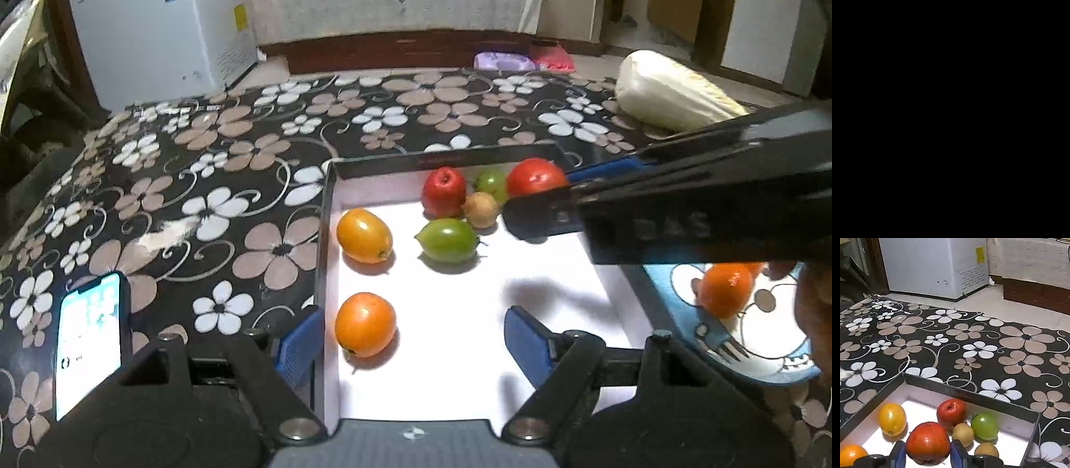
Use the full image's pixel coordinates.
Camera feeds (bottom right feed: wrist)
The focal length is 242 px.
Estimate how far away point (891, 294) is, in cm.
219.8
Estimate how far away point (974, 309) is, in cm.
165.3
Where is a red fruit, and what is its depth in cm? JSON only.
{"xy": [928, 443], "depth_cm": 13.5}
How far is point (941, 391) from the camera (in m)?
0.281
